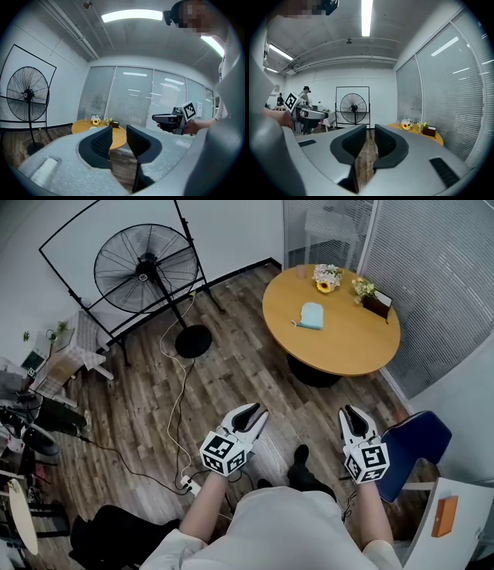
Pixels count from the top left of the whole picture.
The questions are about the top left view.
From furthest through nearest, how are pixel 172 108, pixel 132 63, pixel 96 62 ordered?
1. pixel 96 62
2. pixel 132 63
3. pixel 172 108

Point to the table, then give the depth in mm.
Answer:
[82,127], 804 mm

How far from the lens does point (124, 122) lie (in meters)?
1.44

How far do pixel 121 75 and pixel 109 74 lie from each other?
39.7 centimetres

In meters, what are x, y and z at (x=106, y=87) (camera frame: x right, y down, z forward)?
(-0.455, -0.298, 1.715)

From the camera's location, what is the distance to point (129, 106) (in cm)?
148.9

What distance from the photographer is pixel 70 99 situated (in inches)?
64.38

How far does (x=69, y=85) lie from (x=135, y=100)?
217.9 centimetres

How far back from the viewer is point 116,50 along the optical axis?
191.1cm

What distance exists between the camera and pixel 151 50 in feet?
5.33

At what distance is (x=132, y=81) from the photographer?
158.4 centimetres

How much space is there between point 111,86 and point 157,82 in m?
1.32

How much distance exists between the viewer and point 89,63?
210.2 cm

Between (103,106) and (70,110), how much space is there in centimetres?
134.9

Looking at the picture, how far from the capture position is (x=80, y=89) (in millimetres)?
1939

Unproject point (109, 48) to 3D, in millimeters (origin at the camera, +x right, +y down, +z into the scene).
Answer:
(-528, -2119, 2017)

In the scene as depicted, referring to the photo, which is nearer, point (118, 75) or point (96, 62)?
point (118, 75)

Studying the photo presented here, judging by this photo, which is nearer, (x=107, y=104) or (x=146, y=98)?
(x=146, y=98)
